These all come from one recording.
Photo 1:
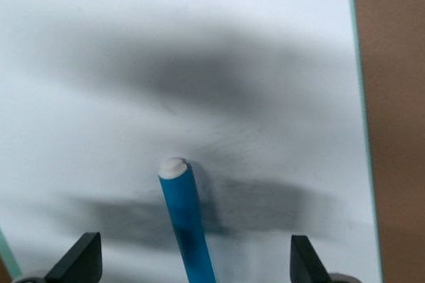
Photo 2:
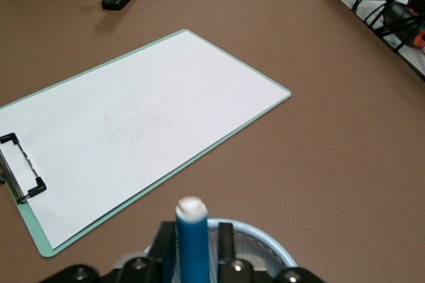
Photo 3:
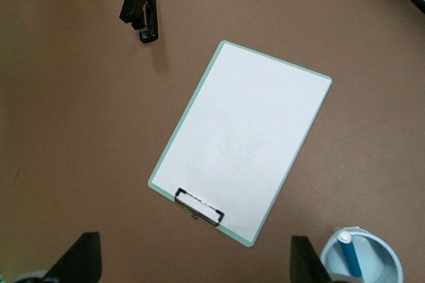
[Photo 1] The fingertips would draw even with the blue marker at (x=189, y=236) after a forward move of 10 millimetres.
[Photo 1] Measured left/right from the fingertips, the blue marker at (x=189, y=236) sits 6 millimetres left.
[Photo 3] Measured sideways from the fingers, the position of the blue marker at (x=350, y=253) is 169 millimetres right.
